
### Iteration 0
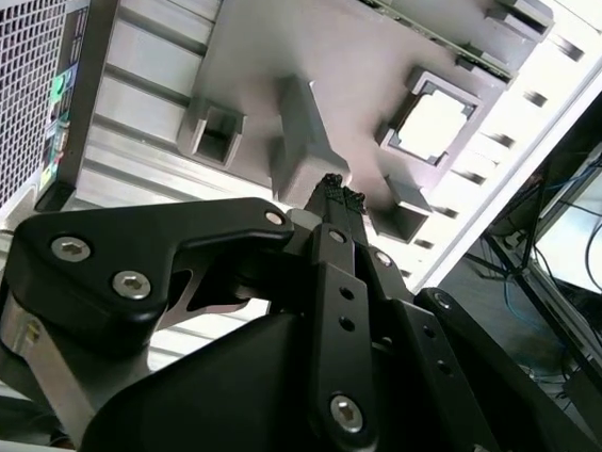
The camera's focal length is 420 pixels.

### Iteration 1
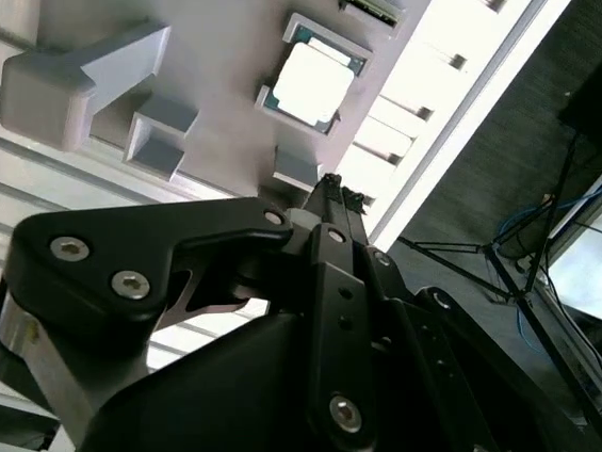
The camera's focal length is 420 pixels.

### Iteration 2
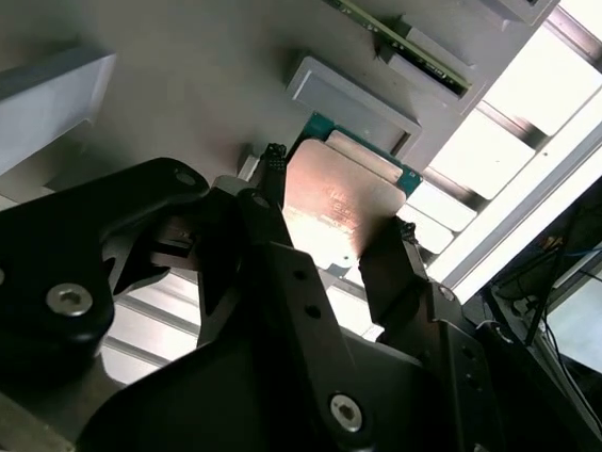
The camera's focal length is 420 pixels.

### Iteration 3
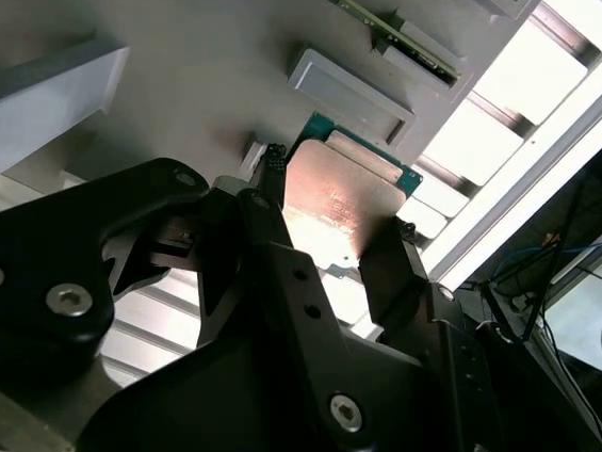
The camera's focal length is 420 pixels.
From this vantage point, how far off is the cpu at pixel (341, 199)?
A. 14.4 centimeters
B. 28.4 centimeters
A.
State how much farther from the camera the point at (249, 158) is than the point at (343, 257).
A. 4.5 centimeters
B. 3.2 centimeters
A.
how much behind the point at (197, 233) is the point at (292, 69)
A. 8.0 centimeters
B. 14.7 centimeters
A.
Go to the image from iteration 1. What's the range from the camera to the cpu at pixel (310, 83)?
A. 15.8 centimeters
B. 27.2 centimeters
B.
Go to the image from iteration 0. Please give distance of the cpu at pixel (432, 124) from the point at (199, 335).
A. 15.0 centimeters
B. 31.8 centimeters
B.
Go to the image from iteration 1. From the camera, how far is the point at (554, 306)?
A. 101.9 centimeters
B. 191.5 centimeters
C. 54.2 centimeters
A.
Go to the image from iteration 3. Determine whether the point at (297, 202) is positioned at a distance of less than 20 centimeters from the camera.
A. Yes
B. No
A.
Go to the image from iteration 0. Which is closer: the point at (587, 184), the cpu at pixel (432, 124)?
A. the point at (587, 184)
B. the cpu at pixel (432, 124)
B.
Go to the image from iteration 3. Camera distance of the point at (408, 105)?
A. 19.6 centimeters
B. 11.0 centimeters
A.
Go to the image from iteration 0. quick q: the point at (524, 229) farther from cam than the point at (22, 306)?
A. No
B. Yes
B.
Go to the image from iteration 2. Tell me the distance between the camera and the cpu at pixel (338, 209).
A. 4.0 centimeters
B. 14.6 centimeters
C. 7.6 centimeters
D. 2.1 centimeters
B.
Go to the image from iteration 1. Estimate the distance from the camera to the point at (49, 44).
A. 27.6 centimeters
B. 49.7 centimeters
A.
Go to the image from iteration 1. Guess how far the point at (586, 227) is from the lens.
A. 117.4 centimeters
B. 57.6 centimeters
A.
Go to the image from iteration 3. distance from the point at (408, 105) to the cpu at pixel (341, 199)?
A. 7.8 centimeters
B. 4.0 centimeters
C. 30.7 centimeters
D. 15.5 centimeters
A.
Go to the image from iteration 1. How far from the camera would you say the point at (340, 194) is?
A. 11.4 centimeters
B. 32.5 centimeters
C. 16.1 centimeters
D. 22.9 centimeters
C.
